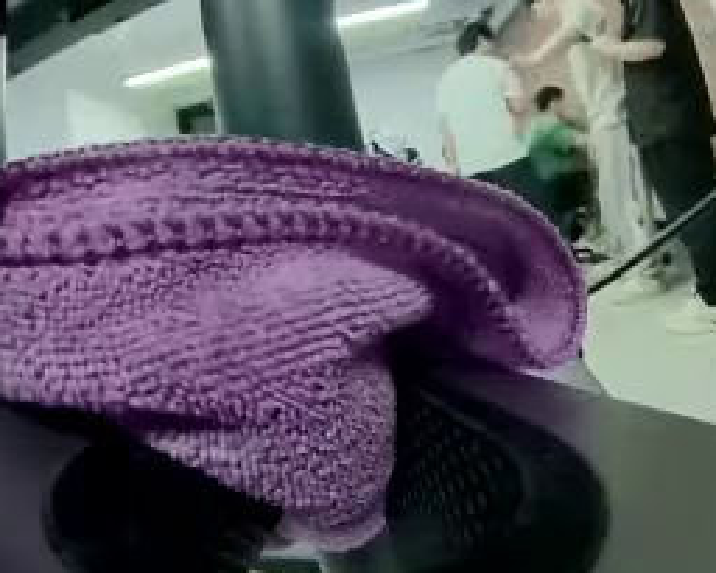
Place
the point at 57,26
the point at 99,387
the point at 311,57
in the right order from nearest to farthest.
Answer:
1. the point at 99,387
2. the point at 311,57
3. the point at 57,26

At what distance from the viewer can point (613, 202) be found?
1.925 meters

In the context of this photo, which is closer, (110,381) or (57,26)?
(110,381)

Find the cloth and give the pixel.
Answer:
(213, 286)

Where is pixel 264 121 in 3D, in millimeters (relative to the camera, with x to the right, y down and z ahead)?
(-30, -50, 123)

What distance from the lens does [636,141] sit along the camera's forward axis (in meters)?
1.409

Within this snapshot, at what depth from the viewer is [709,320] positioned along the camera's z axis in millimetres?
1380

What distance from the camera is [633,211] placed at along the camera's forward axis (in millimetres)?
1861

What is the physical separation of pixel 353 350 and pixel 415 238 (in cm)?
2.3

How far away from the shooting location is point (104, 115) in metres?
3.772

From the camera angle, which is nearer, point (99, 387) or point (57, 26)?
point (99, 387)

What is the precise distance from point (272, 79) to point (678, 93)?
5.579ft

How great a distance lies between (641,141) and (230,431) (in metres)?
1.796

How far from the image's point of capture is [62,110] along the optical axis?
3402mm

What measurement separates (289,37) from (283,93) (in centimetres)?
1.9

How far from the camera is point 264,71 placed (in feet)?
0.388

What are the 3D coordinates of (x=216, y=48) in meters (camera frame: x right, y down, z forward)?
(-0.047, -0.075, 0.118)

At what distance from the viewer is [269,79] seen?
119 millimetres
